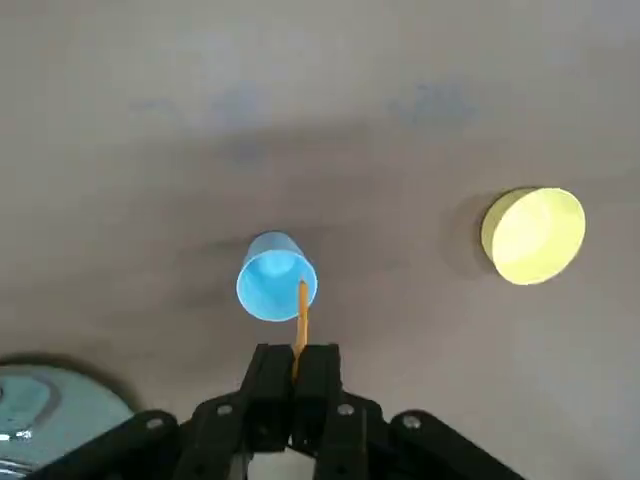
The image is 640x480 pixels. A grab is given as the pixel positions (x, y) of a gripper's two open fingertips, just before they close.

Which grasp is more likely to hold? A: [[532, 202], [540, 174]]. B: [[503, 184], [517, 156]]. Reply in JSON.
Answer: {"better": "A", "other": "finger_hits_object"}

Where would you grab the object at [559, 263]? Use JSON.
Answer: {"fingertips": [[539, 204], [555, 179]]}

